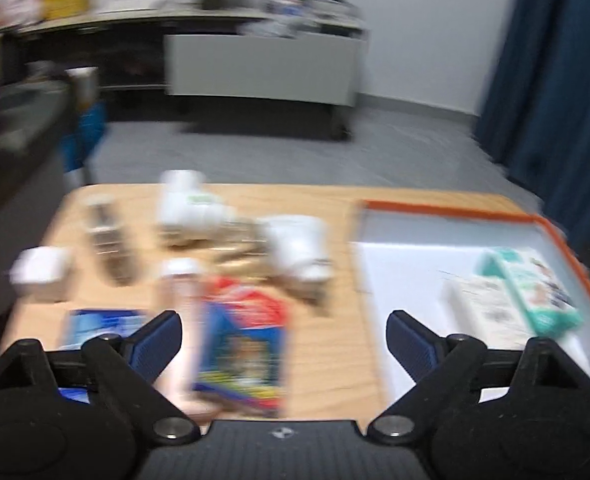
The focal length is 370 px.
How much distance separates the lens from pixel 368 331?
288 mm

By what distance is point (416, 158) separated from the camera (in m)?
1.376

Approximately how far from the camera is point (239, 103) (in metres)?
1.512

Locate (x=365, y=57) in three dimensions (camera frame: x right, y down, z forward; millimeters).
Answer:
(320, -809, 1509)

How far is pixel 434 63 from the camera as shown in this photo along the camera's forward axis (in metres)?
1.522

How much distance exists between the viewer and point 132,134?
1.240m

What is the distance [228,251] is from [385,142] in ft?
4.210

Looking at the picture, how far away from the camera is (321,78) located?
1123mm

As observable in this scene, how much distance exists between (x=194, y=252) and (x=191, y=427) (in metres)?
0.281

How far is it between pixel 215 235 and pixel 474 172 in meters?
1.368

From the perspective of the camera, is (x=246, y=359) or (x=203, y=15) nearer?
(x=246, y=359)

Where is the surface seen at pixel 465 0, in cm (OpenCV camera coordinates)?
(76.7, -105.8, 129.0)

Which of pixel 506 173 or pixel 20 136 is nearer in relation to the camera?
pixel 20 136

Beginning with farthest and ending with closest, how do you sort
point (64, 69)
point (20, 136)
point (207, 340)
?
point (64, 69) > point (20, 136) > point (207, 340)

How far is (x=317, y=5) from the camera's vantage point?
47.61 inches

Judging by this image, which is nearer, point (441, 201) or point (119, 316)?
point (119, 316)

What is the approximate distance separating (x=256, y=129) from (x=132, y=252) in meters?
1.144

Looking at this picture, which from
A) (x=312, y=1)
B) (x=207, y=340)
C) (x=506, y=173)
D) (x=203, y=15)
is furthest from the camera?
(x=506, y=173)

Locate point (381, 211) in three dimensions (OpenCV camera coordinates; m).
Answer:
(0.082, -0.026, 0.347)

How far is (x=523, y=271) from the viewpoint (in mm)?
313

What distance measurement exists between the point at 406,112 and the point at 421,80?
18.0 cm

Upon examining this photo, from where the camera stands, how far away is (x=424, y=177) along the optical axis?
4.208 ft

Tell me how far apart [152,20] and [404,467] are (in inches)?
53.10
